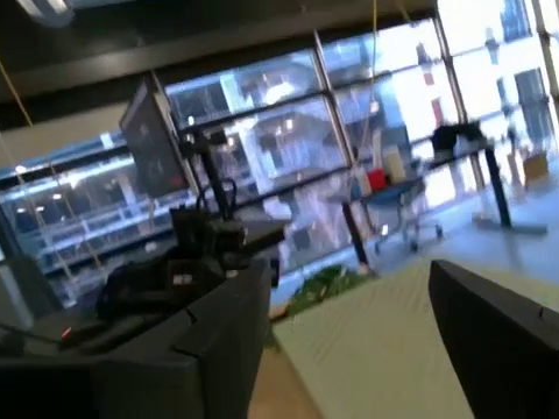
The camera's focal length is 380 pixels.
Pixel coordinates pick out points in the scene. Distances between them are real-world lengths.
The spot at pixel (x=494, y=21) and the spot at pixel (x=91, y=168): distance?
~442 cm
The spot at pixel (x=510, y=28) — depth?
~396 cm
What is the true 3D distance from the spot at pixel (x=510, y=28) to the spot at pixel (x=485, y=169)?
~167 cm
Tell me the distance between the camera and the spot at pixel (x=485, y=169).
~381 cm
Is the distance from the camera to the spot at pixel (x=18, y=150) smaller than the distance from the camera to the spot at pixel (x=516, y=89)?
Yep
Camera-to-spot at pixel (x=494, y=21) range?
~393 cm
